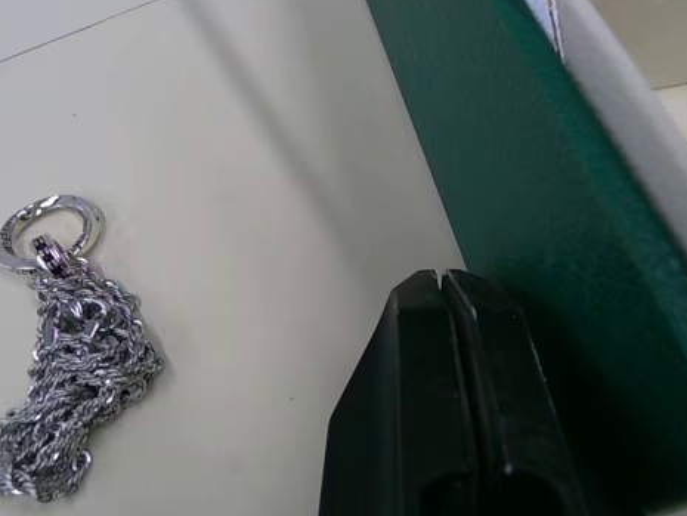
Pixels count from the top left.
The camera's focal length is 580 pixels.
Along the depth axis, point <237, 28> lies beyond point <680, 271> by 10.6 cm.
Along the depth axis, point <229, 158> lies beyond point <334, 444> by 7.5 cm.
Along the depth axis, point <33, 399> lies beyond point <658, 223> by 4.8 cm.
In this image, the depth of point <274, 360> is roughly 11.4 cm.
